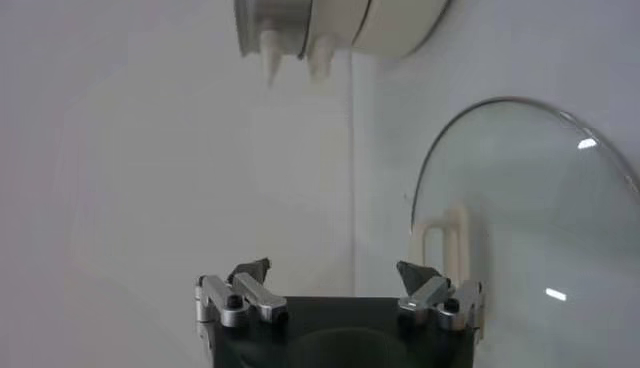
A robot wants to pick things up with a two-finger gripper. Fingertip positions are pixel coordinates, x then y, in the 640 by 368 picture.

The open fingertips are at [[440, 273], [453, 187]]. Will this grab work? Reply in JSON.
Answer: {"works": true}

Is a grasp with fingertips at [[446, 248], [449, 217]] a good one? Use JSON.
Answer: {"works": false, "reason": "too_narrow"}

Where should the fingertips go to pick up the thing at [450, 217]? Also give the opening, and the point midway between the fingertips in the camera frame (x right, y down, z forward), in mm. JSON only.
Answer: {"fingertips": [[450, 198], [461, 287]], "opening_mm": 80, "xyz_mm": [122, 51, 297]}

